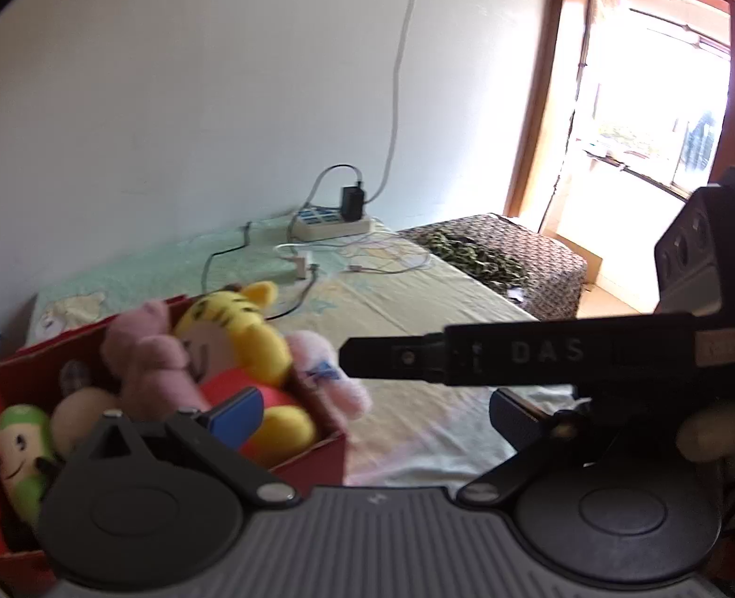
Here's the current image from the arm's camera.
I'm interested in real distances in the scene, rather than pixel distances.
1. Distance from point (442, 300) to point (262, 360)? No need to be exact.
38 centimetres
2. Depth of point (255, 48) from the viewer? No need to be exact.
52 centimetres
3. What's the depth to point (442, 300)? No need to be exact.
55 centimetres
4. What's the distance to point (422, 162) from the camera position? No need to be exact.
99 centimetres
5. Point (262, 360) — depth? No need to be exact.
23 centimetres
